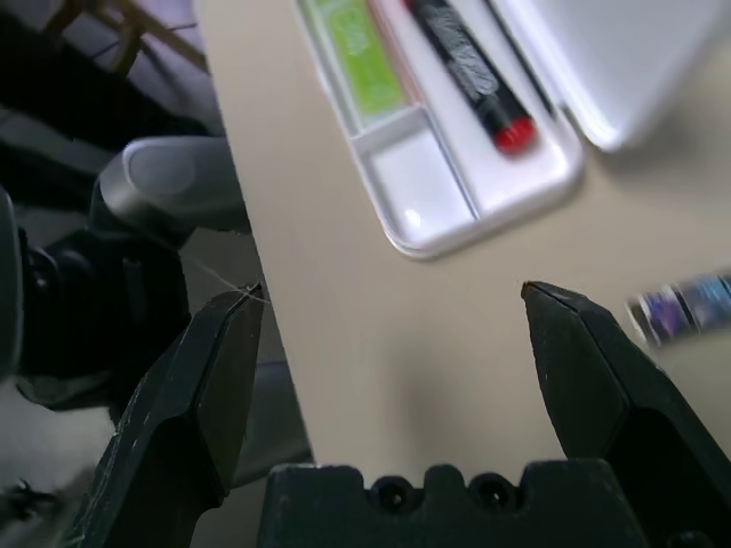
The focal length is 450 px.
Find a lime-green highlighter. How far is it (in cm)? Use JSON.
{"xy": [377, 91], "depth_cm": 21.4}
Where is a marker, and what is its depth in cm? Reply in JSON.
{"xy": [506, 120], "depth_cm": 18.8}
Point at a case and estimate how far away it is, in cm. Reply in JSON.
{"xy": [608, 62], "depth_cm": 15.9}
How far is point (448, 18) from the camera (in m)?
0.21
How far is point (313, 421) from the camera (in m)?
0.20
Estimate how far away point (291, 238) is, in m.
0.23
